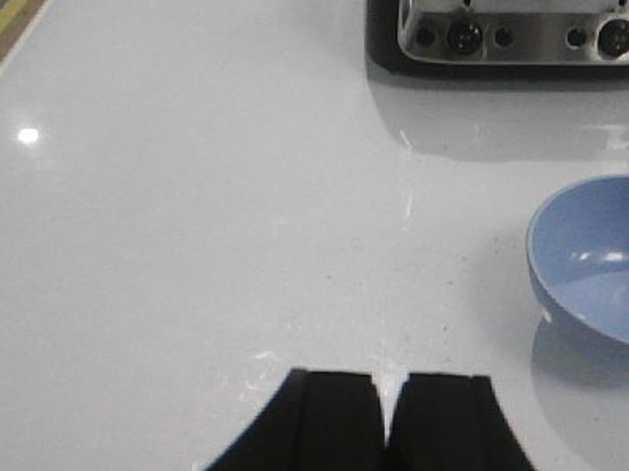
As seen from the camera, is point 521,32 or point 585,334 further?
point 521,32

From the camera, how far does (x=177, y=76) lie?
66.3 centimetres

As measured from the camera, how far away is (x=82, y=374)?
44.4cm

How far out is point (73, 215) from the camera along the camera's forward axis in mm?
544

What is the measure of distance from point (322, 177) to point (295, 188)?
0.071ft

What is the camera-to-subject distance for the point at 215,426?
1.348ft

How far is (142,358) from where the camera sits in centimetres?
44.9

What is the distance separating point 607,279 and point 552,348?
62 mm

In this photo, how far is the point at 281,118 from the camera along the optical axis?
610 mm

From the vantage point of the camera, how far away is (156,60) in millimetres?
684

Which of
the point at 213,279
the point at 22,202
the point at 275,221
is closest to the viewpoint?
the point at 213,279

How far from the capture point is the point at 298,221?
1.712 feet

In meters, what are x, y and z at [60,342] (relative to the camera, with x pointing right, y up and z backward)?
(-0.145, -0.062, -0.463)

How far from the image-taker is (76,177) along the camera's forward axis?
1.883ft

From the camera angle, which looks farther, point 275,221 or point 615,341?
point 275,221

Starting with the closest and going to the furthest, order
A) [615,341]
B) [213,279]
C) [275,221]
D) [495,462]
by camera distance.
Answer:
[495,462] < [615,341] < [213,279] < [275,221]

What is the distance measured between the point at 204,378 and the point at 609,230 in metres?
0.255

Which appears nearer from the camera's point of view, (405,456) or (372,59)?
(405,456)

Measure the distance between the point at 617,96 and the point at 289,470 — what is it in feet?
1.925

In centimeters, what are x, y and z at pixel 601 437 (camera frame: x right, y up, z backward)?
(14.8, -10.4, -38.6)

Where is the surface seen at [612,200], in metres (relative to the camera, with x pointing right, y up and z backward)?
(0.179, 0.021, -0.453)

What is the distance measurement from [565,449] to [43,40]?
571mm

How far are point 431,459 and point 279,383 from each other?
34.4cm
